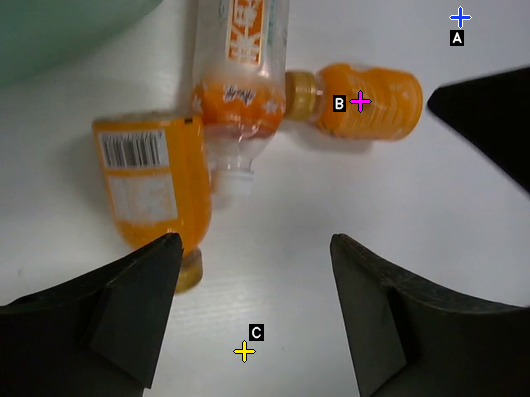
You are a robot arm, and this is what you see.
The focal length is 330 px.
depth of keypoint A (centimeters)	37.4
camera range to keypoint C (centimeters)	28.1
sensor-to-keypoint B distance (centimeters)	25.1
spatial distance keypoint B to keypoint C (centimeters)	23.0
